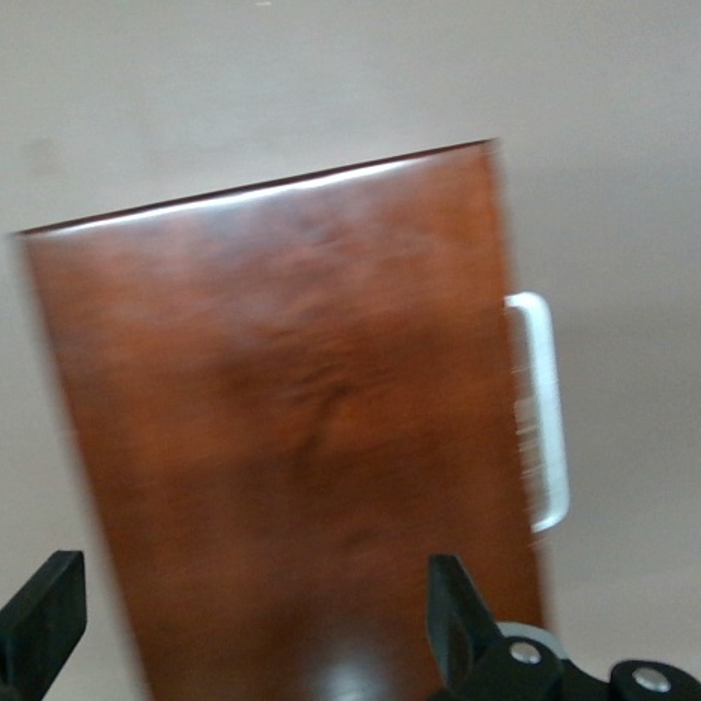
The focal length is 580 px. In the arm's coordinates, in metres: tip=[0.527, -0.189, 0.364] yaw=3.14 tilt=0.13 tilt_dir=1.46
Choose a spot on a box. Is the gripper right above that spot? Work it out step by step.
Box: at (290, 433)
Going straight down, the gripper lands at: (279, 397)
Error right in the picture ≈ 0.006 m
Error up in the picture ≈ -0.021 m
Picture right, in the arm's axes = (cos(yaw), sin(yaw)) = (cos(3.14), sin(3.14)) = (-1.000, 0.002)
Picture up, in the arm's axes = (-sin(yaw), cos(yaw)) = (-0.002, -1.000)
Move = error right × picture right + error up × picture up = 0.006 × (-1.000, 0.002) + (-0.021) × (-0.002, -1.000) = (-0.006, 0.021) m
New position = tip + move = (0.527, -0.189) + (-0.006, 0.021) = (0.521, -0.168) m
Distance to move = √((-0.006)² + 0.021²) = 0.022 m
Lined up (within 0.02 m)? 0.022 ≥ 0.02, so no
